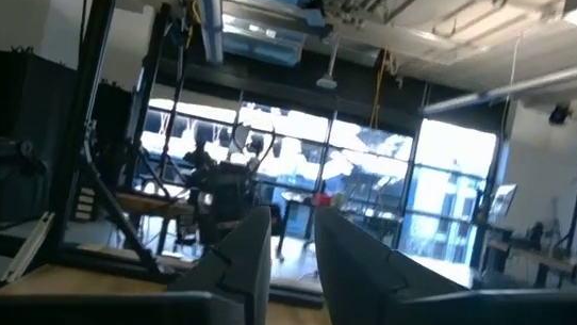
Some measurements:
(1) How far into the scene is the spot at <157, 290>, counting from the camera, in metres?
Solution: Roughly 0.676 metres
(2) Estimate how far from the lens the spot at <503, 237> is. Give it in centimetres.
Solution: Roughly 391.6 centimetres
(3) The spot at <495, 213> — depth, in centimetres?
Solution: Roughly 411.1 centimetres
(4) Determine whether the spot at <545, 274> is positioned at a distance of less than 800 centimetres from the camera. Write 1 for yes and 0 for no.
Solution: 1
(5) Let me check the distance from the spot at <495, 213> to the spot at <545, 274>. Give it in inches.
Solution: Roughly 33.1 inches
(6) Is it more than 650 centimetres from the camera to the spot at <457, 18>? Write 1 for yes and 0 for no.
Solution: 0
